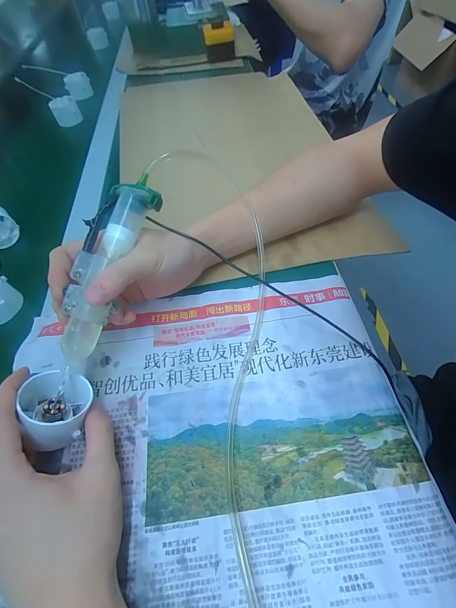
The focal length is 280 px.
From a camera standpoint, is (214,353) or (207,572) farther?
(214,353)

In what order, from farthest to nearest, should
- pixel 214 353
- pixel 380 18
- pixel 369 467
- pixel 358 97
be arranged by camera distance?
1. pixel 358 97
2. pixel 380 18
3. pixel 214 353
4. pixel 369 467

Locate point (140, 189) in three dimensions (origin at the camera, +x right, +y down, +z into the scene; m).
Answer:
(-0.074, -0.097, 0.237)

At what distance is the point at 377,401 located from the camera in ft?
0.79

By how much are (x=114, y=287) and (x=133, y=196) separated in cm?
8.2

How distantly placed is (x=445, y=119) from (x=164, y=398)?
35.3cm

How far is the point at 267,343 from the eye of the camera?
10.96 inches

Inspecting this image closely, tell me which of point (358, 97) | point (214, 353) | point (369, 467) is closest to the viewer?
point (369, 467)

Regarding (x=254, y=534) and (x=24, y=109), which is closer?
(x=254, y=534)

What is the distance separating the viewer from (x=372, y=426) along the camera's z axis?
0.23 meters

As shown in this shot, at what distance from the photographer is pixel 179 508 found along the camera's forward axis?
0.21m

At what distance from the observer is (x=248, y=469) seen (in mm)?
220

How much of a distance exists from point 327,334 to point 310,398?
6.9cm

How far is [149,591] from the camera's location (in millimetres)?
184

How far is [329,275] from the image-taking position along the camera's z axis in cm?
32.0

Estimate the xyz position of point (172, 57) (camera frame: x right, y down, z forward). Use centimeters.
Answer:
(-14.4, -63.8, 72.6)

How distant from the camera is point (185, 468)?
22.3 cm

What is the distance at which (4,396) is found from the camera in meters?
0.20

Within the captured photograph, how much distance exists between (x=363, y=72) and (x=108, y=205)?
85.3 centimetres

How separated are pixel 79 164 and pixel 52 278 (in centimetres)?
155.2

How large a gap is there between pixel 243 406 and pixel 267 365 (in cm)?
4.5

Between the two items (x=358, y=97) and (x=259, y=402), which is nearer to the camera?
(x=259, y=402)

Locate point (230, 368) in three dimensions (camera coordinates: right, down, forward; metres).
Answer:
(0.003, 0.061, 0.267)
